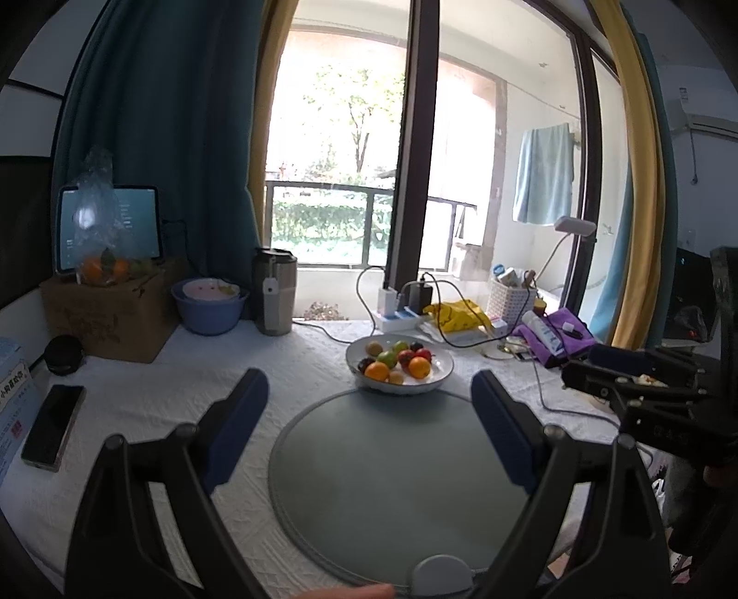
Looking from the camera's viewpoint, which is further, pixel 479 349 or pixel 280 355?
pixel 479 349

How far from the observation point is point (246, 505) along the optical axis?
7.69 inches

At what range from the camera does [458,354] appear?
53.9 cm

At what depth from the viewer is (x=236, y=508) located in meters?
0.188

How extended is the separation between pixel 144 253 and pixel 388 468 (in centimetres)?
56.0

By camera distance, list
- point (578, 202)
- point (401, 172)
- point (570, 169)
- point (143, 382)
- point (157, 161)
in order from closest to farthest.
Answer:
1. point (143, 382)
2. point (157, 161)
3. point (401, 172)
4. point (578, 202)
5. point (570, 169)

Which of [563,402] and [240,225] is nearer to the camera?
[563,402]

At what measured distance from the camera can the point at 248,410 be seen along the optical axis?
9.7cm

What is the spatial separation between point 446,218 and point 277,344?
203.5cm

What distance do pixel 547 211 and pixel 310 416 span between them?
6.022 feet

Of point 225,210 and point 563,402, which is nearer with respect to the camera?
point 563,402

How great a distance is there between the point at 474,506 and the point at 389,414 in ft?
0.574

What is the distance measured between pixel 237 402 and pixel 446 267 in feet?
7.958

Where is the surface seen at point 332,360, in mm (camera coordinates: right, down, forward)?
(-60, 111, 486)

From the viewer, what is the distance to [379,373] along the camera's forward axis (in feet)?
1.319

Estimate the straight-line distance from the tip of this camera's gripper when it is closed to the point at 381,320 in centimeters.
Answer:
48.7

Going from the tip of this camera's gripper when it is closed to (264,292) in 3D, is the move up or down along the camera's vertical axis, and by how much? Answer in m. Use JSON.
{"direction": "up", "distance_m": 0.044}

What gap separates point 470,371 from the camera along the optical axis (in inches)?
18.78

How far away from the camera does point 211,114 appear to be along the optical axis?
39.9cm

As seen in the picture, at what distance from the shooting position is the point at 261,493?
0.214 metres

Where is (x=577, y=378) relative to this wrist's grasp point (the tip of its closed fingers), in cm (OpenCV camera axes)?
(14.1, 2.0, 1.3)

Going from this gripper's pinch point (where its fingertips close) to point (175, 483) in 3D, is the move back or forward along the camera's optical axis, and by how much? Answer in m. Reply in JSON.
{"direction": "back", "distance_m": 0.080}

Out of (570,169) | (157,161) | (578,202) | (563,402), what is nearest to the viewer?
(563,402)

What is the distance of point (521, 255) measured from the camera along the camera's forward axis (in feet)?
7.427

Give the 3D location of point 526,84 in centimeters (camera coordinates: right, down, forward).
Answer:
(122.1, -162.9, 142.8)

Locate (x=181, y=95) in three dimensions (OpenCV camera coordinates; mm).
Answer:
(-392, -428, 382)

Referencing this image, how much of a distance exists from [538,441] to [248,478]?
27.5 cm
